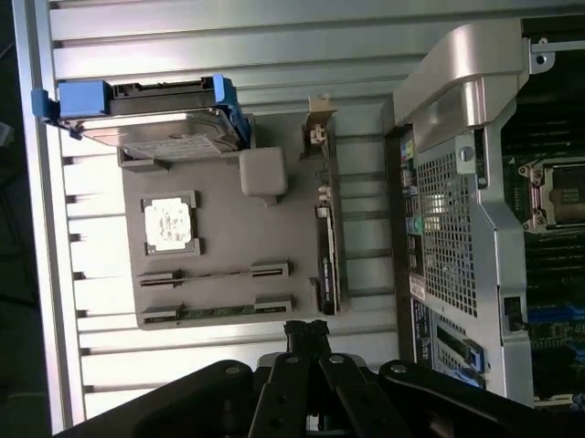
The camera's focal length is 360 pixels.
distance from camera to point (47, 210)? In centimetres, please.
Estimated at 36.8 cm.
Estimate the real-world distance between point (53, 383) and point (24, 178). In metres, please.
Looks like 1.075 m.
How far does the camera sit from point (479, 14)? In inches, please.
About 14.4 in.
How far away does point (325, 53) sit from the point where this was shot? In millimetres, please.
Depth: 368 mm.
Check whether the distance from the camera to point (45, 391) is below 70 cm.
no
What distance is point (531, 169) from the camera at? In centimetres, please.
It's about 35.0 cm away.
